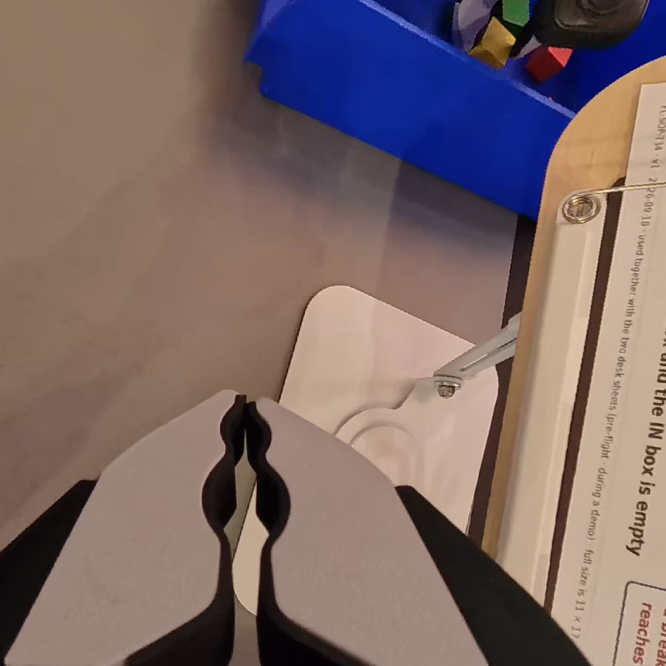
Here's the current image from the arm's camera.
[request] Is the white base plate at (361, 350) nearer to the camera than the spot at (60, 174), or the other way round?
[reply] spot at (60, 174)
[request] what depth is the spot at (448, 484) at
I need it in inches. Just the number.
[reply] 14.8
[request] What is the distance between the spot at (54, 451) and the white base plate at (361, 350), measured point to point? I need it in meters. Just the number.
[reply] 0.210
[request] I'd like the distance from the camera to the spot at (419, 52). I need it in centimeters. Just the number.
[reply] 31.2
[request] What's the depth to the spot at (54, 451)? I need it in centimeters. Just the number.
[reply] 25.8
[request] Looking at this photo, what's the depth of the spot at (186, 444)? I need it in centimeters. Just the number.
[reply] 10.1
